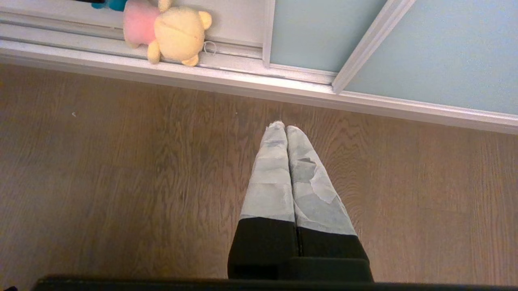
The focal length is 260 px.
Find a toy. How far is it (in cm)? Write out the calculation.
Pixel: (168, 27)
Edge pixels: (123, 29), (204, 34)
Span in the image = √((204 − 123)² + (34 − 29)²) = 81 px
True span ≈ 16.5 cm
Distance = focal length × true span ÷ span in the image = 260 × 16.5 ÷ 81 = 53.0 cm
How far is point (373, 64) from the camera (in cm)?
43.6
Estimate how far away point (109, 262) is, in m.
0.56
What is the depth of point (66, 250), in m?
0.56
